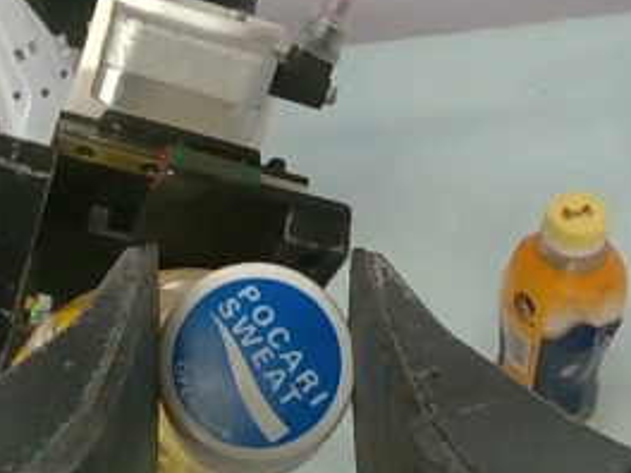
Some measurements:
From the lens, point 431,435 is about 8.2 cm away.
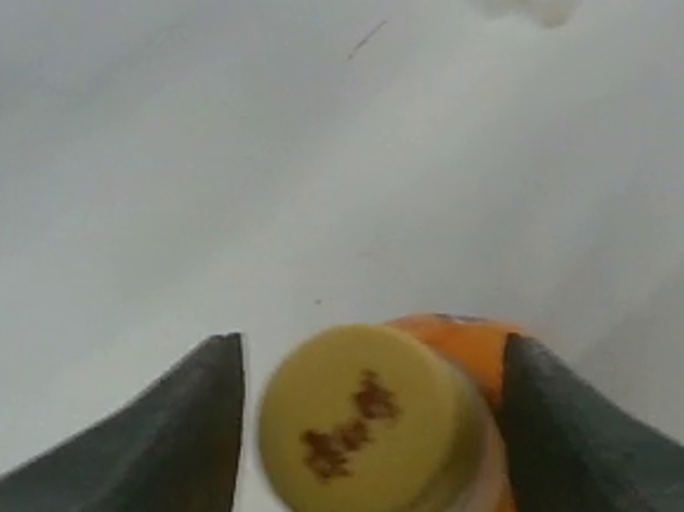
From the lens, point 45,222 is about 42.9 cm away.
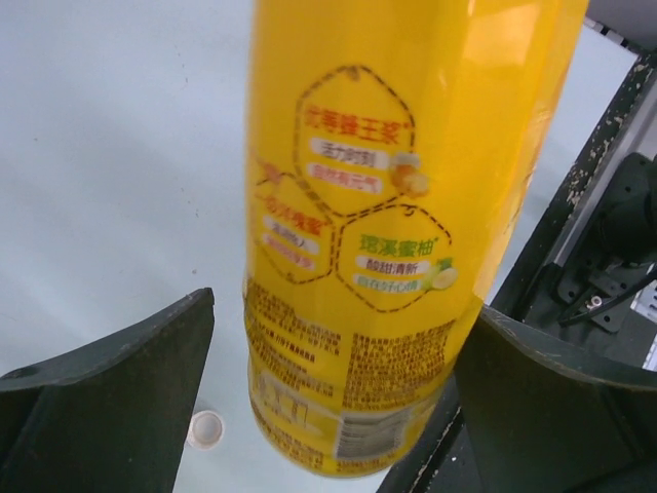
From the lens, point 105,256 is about 38.0 cm away.
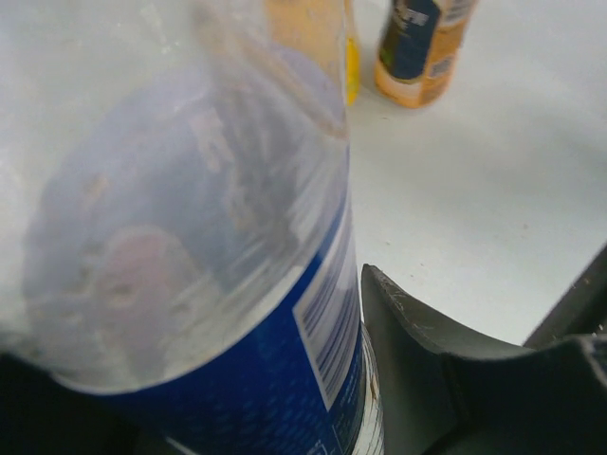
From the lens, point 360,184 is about 33.3 cm away.
